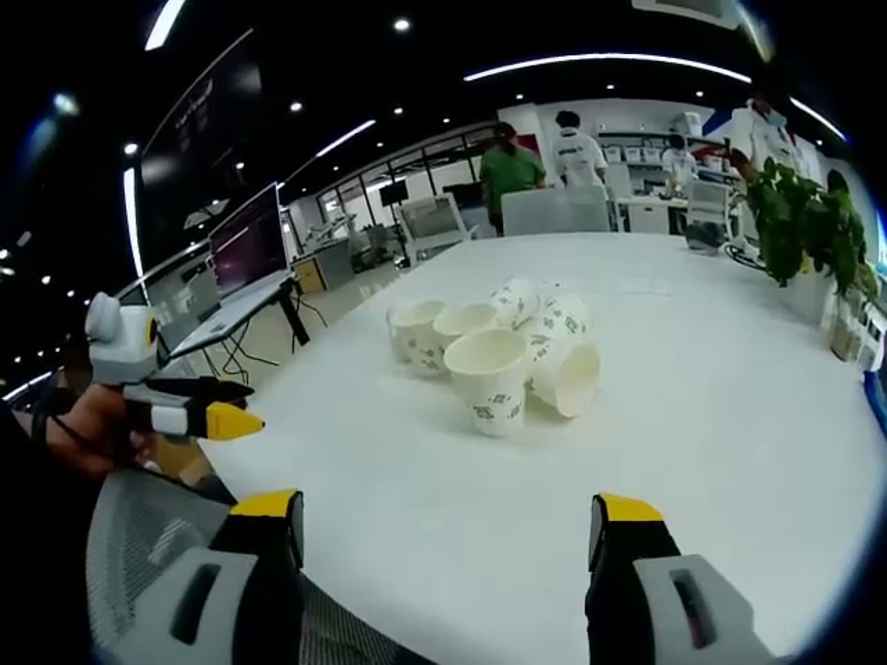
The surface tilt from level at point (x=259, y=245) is 77 deg.
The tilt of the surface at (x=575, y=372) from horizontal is 83 deg.
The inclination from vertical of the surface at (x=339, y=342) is 90 deg.
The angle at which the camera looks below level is 25 deg.
